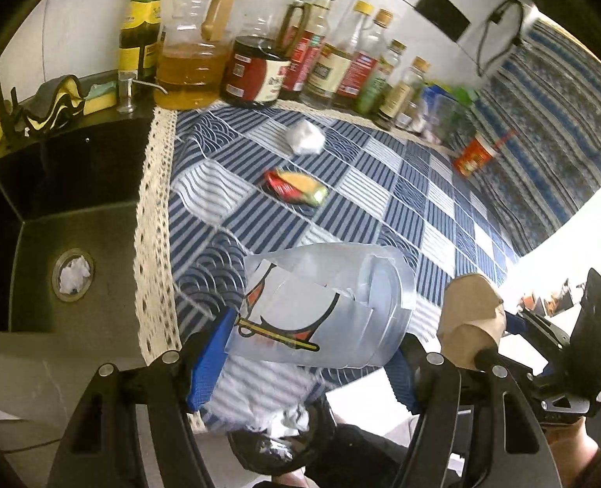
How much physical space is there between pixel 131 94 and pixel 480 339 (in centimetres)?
50.7

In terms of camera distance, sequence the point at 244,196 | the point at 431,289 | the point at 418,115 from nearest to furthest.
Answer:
the point at 244,196, the point at 431,289, the point at 418,115

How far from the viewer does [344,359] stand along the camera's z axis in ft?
0.270

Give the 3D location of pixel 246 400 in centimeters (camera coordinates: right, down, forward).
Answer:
(-4.2, 12.1, 15.5)

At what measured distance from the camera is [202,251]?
207mm

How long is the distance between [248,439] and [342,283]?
0.557 meters

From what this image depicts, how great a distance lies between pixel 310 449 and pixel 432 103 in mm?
930

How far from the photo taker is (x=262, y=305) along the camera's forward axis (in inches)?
3.67

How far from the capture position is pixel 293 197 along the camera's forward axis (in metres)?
0.265

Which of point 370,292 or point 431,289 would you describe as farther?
point 431,289

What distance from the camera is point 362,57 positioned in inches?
14.14

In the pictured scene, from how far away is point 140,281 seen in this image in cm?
17.0

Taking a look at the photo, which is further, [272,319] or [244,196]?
[244,196]

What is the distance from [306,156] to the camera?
0.332 m

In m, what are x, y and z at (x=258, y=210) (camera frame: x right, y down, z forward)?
(-0.045, -0.036, 0.255)

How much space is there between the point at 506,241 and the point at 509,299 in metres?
0.225

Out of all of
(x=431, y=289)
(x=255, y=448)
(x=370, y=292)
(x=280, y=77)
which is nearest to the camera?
(x=370, y=292)

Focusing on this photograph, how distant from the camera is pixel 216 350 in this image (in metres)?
0.084

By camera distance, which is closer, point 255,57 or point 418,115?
point 255,57

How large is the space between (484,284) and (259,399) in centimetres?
20.8

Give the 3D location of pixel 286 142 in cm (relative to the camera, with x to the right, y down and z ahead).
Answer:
(-2.1, -15.0, 33.5)

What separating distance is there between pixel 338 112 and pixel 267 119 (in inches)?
7.33

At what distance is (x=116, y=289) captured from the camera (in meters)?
0.316
